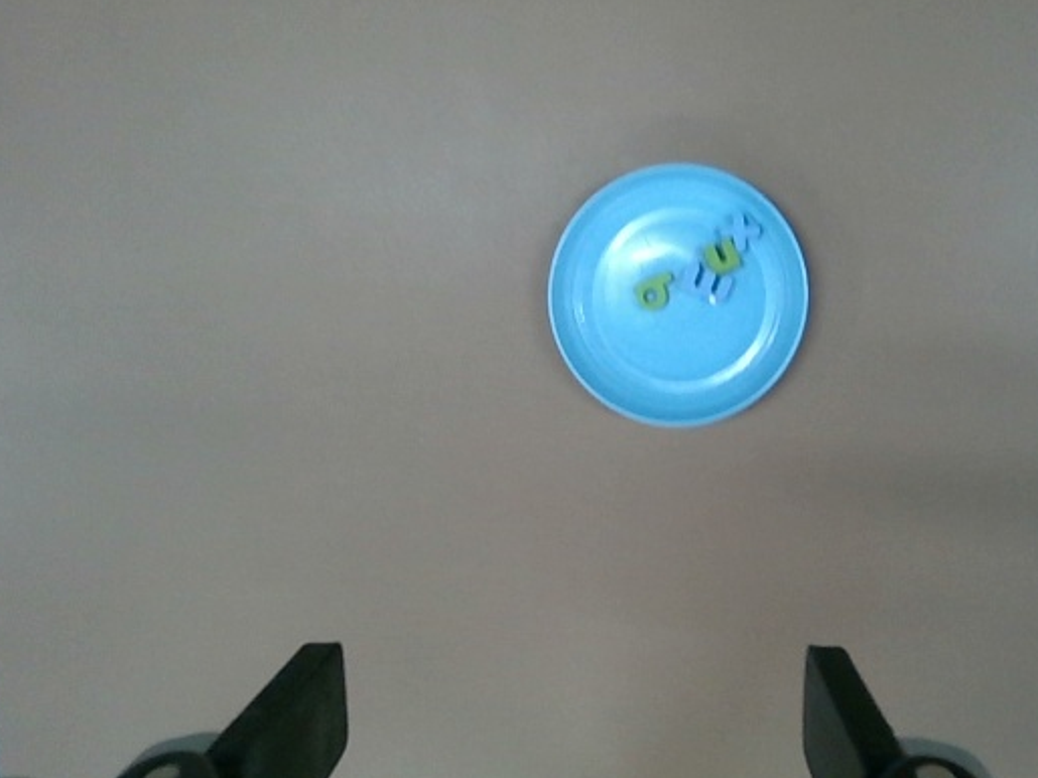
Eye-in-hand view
Q: Do you know how wide the blue plate seen at (x=668, y=369) is (inches)? Leave out the unit.
A: 7.9
